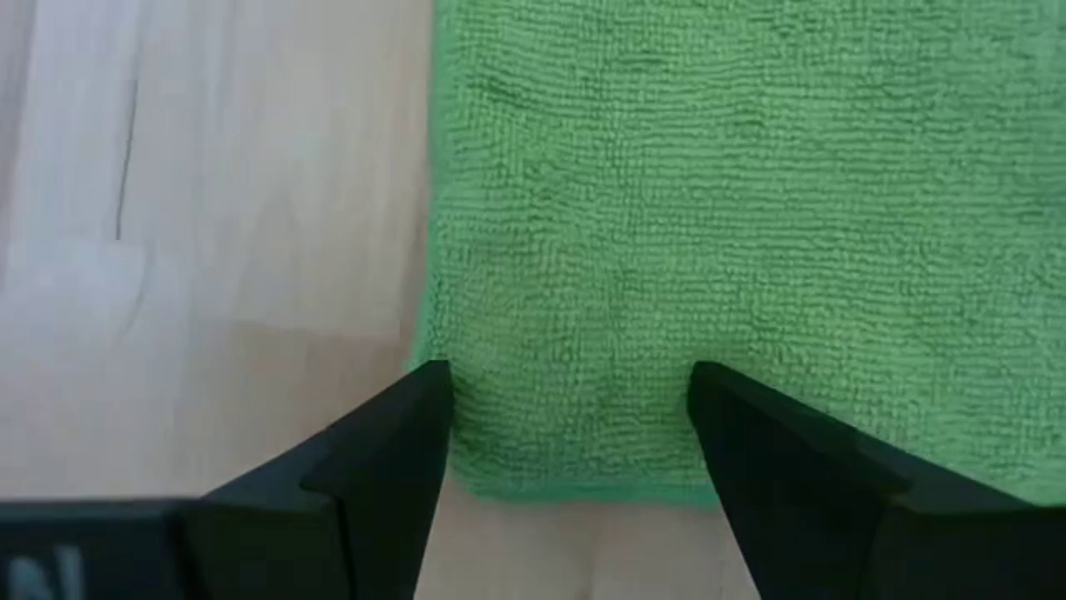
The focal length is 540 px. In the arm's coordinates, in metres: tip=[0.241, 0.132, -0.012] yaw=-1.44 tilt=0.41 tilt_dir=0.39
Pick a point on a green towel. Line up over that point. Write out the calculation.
Green towel: pixel (750, 180)
Where the gripper would land: (583, 392)
Gap right in the picture ≈ 0.034 m
Gap up in the picture ≈ 0.043 m
Picture right, in the arm's axes = (cos(yaw), sin(yaw)) = (cos(-1.44), sin(-1.44)) = (0.130, -0.991)
Picture up, in the arm's axes = (-sin(yaw), cos(yaw)) = (0.991, 0.130)
Move = gap right · picture right + gap up · picture up = 0.034 · (0.130, -0.991) + 0.043 · (0.991, 0.130) = (0.047, -0.028) m
New position = tip + move = (0.241, 0.132) + (0.047, -0.028) = (0.288, 0.104) m
Distance to move = √(0.047² + (-0.028)²) = 0.055 m
Already lined up (within 0.02 m)? 0.055 ≥ 0.02, so no
